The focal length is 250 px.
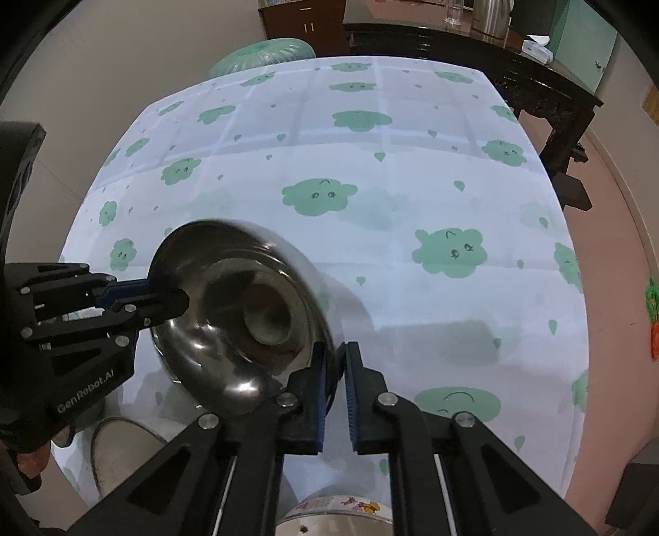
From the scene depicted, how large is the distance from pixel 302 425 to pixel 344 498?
12.4 cm

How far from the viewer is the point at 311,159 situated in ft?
0.81

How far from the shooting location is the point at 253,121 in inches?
11.59

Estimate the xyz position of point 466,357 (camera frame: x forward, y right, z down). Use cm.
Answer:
(15.9, 10.2, 6.5)

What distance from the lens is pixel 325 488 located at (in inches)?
5.29

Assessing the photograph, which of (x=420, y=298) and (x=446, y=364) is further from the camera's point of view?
(x=420, y=298)

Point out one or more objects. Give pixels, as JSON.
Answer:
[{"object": "dishes", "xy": [119, 450]}]

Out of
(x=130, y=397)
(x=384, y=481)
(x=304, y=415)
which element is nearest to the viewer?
(x=304, y=415)

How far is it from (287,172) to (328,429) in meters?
0.23

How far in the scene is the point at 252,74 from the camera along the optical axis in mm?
377

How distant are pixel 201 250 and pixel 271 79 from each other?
1.263 feet

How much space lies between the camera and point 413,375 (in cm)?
16.1

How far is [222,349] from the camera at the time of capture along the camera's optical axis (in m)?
0.15

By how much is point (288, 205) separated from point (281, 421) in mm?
194

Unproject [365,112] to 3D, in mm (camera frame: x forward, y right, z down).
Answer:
(273, 44, -195)

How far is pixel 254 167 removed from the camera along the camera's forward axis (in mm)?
255

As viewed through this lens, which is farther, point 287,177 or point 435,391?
point 287,177

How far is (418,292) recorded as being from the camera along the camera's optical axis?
0.18m
